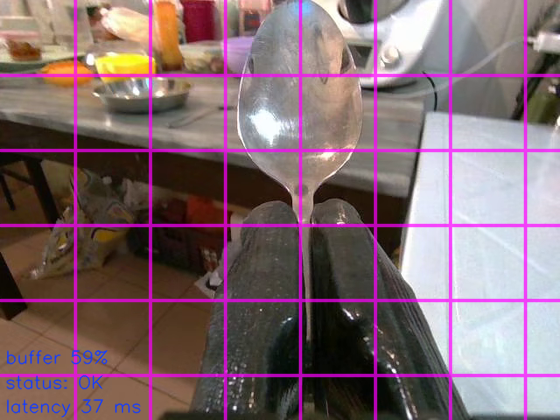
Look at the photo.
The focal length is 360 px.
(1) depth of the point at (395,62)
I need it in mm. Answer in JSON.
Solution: {"answer_mm": 689}
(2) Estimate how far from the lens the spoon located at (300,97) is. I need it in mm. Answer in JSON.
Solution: {"answer_mm": 117}
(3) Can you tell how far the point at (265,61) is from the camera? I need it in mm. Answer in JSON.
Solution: {"answer_mm": 119}
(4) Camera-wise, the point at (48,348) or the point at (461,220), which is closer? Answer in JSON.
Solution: {"answer": "point at (461,220)"}
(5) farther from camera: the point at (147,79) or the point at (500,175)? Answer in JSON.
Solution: {"answer": "point at (147,79)"}
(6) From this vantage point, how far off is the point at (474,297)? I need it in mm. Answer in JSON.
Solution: {"answer_mm": 218}
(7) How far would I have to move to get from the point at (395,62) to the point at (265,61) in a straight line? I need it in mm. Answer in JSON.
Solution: {"answer_mm": 653}
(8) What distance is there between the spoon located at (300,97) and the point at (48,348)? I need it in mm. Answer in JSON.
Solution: {"answer_mm": 1205}
